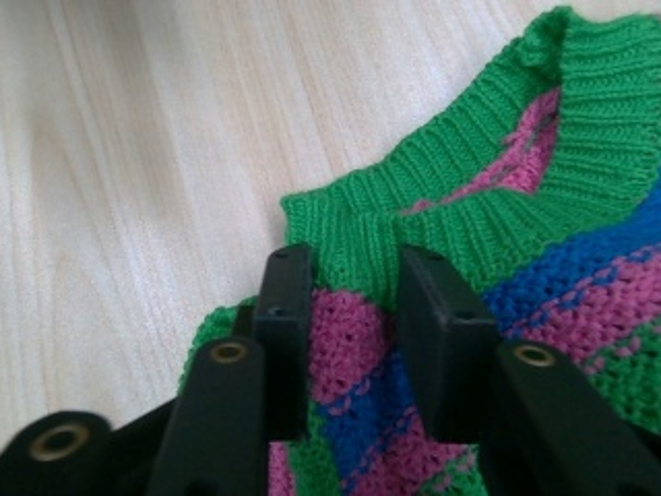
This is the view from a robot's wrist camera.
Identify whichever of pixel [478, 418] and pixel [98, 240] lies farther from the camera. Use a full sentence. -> Between pixel [478, 418] and pixel [98, 240], the object deeper in the scene is pixel [98, 240].
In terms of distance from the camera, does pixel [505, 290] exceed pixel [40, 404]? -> No
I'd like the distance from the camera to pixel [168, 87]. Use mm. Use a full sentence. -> The z-distance from the camera to pixel [168, 87] is 134 millimeters.
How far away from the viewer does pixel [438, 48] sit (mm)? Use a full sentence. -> The distance from the camera to pixel [438, 48] is 136 millimeters.
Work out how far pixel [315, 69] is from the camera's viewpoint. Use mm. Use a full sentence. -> In camera coordinates, pixel [315, 69] has a depth of 135 millimeters.
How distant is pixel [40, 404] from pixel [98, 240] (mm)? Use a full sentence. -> Taking depth into account, pixel [98, 240] and pixel [40, 404] are 46 millimeters apart.
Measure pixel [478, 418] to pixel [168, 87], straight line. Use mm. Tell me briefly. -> Straight-line distance, pixel [478, 418] to pixel [168, 87]: 122 millimeters.
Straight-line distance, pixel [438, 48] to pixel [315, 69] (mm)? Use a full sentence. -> The direct distance between pixel [438, 48] and pixel [315, 69] works out to 38 millimeters.
